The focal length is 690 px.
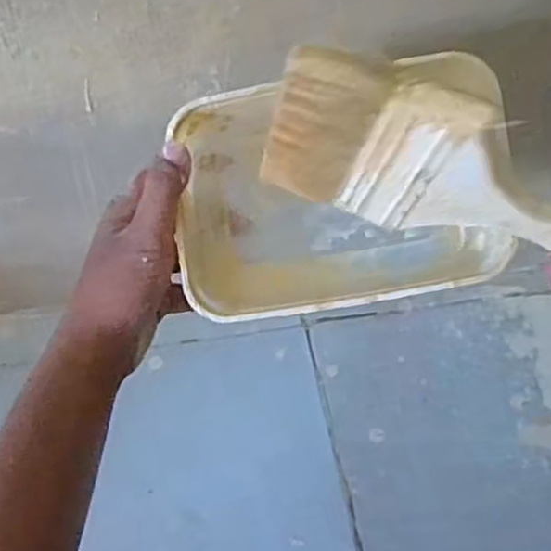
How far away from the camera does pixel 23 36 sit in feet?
1.20

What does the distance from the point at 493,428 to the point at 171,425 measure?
31.7cm

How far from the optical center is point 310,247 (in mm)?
409

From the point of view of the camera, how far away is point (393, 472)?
0.68 m

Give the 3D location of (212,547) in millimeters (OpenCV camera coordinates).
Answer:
(-59, 254, 623)

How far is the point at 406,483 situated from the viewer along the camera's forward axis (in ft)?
2.23

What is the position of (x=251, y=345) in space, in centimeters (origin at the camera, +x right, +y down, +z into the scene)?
(-2.6, 7.3, 70.3)

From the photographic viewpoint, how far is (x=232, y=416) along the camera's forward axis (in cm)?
67.3

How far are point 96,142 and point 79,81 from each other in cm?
6.0

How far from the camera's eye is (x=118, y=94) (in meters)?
0.43

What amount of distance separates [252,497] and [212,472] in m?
0.04

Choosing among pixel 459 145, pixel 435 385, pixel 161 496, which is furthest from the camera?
pixel 435 385

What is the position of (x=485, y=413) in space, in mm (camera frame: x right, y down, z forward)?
(204, 139, 715)

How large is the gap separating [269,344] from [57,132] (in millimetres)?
338

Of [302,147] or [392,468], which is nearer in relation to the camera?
[302,147]

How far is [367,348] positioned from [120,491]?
0.29 meters

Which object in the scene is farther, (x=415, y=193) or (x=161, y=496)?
(x=161, y=496)

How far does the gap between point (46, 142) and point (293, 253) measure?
184 millimetres

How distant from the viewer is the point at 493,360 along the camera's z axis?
735mm

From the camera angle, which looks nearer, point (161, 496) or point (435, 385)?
point (161, 496)

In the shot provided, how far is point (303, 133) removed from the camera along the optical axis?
0.32 m

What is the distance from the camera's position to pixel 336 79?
0.29 meters

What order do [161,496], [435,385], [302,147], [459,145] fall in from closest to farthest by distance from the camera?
[459,145]
[302,147]
[161,496]
[435,385]
